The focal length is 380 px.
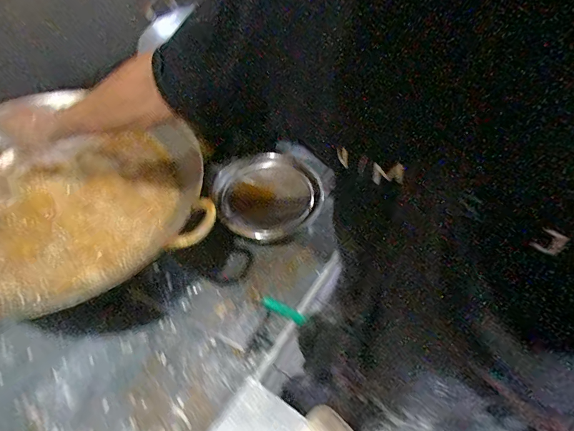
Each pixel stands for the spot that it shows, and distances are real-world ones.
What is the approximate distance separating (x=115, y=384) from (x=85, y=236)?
0.898ft

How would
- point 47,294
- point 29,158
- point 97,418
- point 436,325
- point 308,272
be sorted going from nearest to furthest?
point 436,325 < point 47,294 < point 29,158 < point 97,418 < point 308,272

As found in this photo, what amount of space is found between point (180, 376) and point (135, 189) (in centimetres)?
33.7

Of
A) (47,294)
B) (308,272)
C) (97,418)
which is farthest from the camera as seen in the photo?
(308,272)

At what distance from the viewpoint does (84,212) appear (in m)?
0.607

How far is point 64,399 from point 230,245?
1.324ft

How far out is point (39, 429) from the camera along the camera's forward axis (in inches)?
23.79

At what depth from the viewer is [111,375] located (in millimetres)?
671

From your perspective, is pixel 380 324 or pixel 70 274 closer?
pixel 380 324

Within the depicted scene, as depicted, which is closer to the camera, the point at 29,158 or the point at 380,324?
the point at 380,324

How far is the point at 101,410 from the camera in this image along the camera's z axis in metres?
0.633

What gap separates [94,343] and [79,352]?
0.089 feet

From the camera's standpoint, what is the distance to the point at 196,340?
0.706 metres

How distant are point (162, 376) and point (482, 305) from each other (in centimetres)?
55.2

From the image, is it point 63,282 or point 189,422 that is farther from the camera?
point 189,422

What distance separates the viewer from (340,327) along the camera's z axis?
1.353 ft

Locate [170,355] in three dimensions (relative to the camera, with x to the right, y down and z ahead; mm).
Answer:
(-212, 254, 695)

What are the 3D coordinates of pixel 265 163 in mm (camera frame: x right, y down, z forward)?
(-52, -126, 910)

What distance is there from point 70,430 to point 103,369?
0.098 metres

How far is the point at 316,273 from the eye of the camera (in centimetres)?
81.2

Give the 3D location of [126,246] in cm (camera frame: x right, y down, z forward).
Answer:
(-25.0, 4.8, 58.3)

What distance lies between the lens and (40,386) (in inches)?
25.51

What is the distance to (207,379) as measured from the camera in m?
0.673
